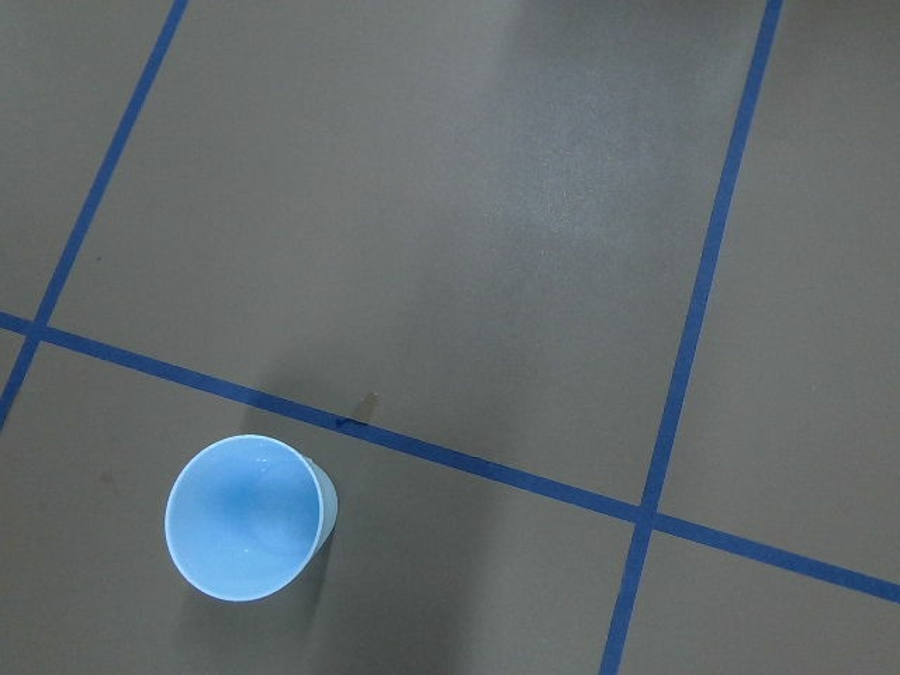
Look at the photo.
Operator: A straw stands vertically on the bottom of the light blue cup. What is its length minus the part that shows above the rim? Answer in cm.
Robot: ~8.0cm
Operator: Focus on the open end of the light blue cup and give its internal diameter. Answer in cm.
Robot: ~7.1cm
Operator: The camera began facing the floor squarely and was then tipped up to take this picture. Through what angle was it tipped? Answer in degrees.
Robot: ~11 deg
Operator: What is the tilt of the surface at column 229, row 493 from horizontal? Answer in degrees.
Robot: ~84 deg
